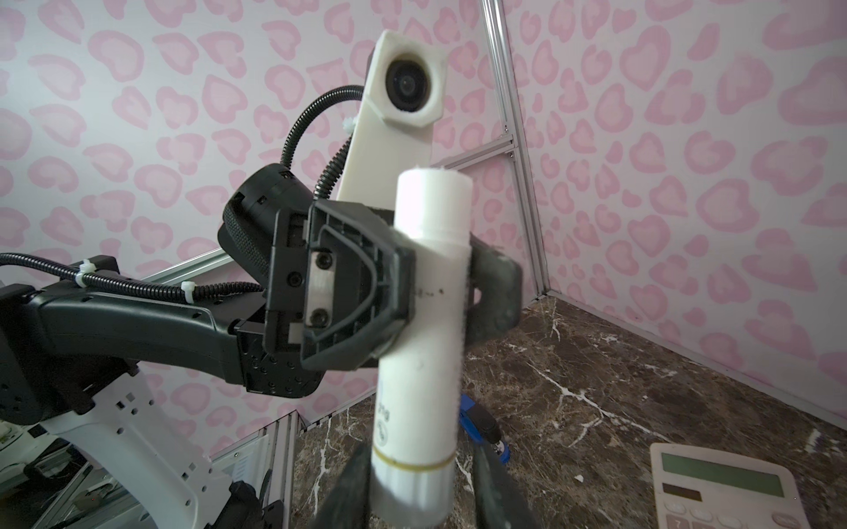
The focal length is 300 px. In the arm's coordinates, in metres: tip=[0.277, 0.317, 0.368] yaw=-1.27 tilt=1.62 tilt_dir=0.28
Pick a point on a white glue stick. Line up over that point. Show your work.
White glue stick: pixel (419, 392)
Going straight down, the gripper lands at: (417, 434)
Error right in the picture ≈ 0.007 m
Error up in the picture ≈ -0.006 m, after correcting for the viewing angle (in raw pixels, the point is above the landing spot)
Picture right, in the arm's axes = (cos(yaw), sin(yaw)) = (cos(-1.27), sin(-1.27)) = (0.296, -0.955)
Picture up, in the arm's axes = (-sin(yaw), cos(yaw)) = (0.955, 0.296)
Move = error right · picture right + error up · picture up = 0.007 · (0.296, -0.955) + (-0.006) · (0.955, 0.296) = (-0.004, -0.008) m
Target = tip + move = (0.277, 0.317) + (-0.004, -0.008) = (0.273, 0.309) m
Distance to move = √((-0.004)² + (-0.008)²) = 0.009 m
Lined up to begin with (within 0.02 m)? 0.009 < 0.02, so yes
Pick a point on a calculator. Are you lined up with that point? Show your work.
Calculator: pixel (719, 489)
Going straight down, the gripper lands at: (417, 434)
Error right in the picture ≈ 0.234 m
Error up in the picture ≈ 0.134 m, after correcting for the viewing angle (in raw pixels, the point is below the landing spot)
Picture right, in the arm's axes = (cos(yaw), sin(yaw)) = (cos(-1.27), sin(-1.27)) = (0.296, -0.955)
Picture up, in the arm's axes = (-sin(yaw), cos(yaw)) = (0.955, 0.296)
Move = error right · picture right + error up · picture up = 0.234 · (0.296, -0.955) + 0.134 · (0.955, 0.296) = (0.197, -0.184) m
Target = tip + move = (0.277, 0.317) + (0.197, -0.184) = (0.474, 0.133) m
Distance to move = √(0.197² + (-0.184)²) = 0.270 m
Lined up (within 0.02 m)? 0.270 ≥ 0.02, so no
